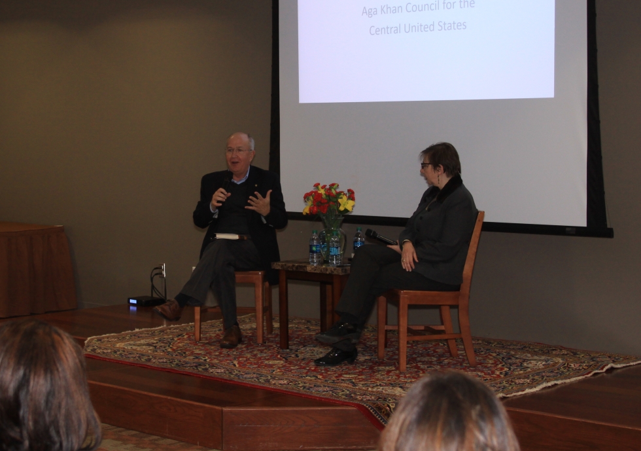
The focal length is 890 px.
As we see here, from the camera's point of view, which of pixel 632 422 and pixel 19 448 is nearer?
pixel 19 448

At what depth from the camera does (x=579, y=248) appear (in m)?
5.10

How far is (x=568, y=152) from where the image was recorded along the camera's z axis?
494 cm

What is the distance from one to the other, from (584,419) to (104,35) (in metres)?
5.01

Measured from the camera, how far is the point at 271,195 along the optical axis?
5.43 m

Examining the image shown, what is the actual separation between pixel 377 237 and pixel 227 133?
6.30ft

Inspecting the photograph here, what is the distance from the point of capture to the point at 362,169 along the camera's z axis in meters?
5.71

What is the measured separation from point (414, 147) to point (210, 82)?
73.3 inches

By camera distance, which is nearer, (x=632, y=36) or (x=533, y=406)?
(x=533, y=406)

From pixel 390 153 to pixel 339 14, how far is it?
964 millimetres

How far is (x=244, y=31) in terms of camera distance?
6.37 m

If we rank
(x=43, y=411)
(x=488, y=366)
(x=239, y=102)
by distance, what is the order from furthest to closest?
(x=239, y=102) → (x=488, y=366) → (x=43, y=411)

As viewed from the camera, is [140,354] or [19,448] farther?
[140,354]

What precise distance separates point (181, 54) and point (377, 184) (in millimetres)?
2038

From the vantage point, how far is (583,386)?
167 inches

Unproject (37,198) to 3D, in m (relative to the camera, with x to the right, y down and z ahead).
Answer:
(-2.46, -0.24, 7.65)

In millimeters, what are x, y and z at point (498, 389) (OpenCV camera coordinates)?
(818, 750, 4136)

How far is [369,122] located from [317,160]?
1.61ft

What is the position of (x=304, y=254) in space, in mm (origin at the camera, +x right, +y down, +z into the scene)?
(-114, 207, 6273)

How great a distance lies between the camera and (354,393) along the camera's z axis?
4.09m

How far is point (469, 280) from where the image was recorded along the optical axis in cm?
469

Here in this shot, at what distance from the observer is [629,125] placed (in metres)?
4.88

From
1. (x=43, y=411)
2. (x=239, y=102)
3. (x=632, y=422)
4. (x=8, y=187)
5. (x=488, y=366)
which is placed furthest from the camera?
(x=8, y=187)
